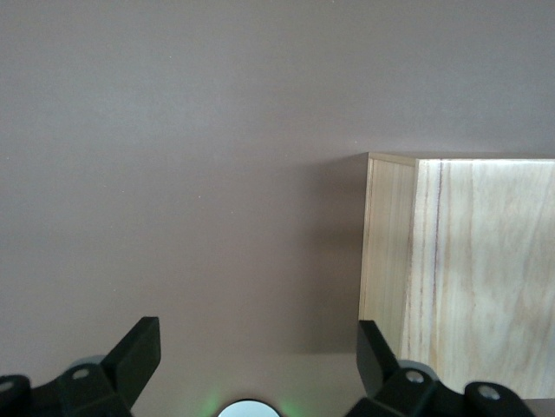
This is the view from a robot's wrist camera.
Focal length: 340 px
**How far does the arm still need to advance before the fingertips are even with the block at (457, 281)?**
around 26.9 cm

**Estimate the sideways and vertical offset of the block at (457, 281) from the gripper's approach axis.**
right by 24.2 cm / down by 5.2 cm

